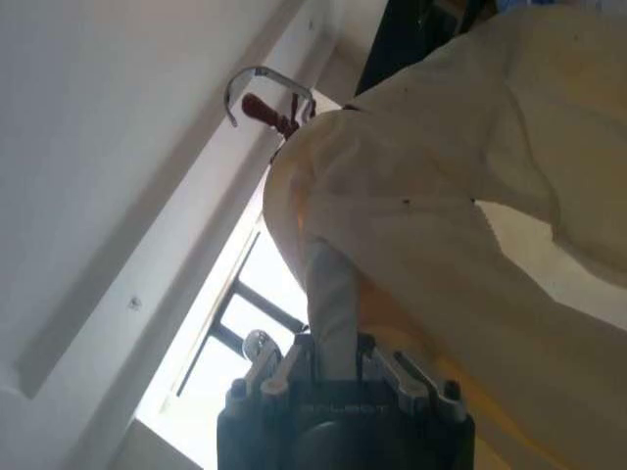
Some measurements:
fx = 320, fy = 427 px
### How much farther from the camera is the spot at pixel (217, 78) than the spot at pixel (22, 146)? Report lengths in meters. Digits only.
1.45

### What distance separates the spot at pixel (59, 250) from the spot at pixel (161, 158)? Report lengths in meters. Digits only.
0.91

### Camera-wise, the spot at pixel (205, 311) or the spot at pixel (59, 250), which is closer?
spot at pixel (59, 250)

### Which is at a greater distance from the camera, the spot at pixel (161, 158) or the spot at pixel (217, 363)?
spot at pixel (217, 363)

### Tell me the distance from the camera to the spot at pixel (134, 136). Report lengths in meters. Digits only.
2.24

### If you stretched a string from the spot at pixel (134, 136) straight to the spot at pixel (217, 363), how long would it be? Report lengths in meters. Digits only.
2.84

